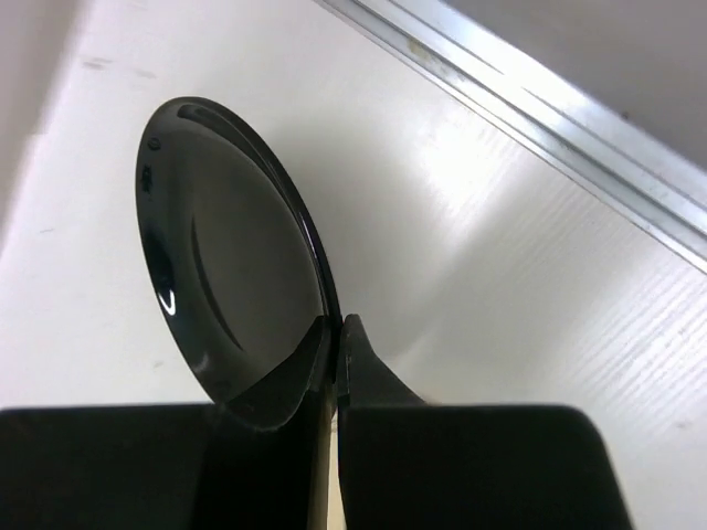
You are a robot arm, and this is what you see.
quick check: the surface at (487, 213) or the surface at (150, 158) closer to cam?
That would be the surface at (150, 158).
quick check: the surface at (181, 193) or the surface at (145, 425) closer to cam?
That would be the surface at (145, 425).
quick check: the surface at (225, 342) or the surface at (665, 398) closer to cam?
That would be the surface at (225, 342).
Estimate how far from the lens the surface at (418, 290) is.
Around 25.5 centimetres.
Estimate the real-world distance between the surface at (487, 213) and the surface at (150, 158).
The distance is about 16.7 centimetres.
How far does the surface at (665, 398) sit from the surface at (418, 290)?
~14.0 centimetres
